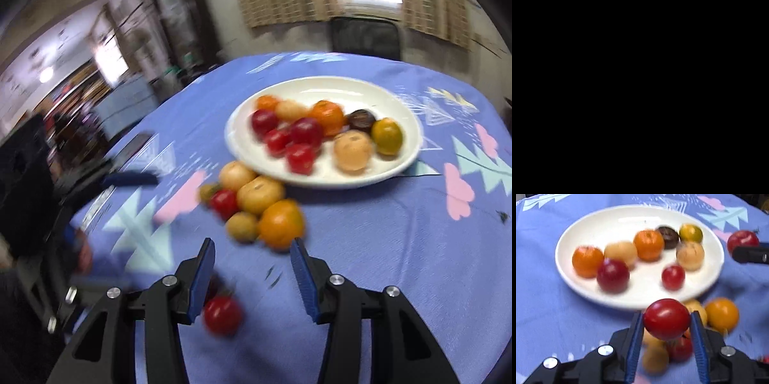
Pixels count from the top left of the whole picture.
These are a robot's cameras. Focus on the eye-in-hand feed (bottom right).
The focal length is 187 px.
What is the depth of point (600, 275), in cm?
20.6
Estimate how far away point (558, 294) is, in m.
0.220
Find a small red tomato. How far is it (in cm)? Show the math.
Location: (667, 322)
Edges: (651, 335), (682, 303)
Size in pixels = √((682 − 651)² + (335 − 303)²) = 45 px
Actual size ≈ 2.8 cm
Distance from the camera = focal length × actual size ÷ size in pixels = 187 × 2.8 ÷ 45 = 11.6 cm
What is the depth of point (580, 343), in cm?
17.6
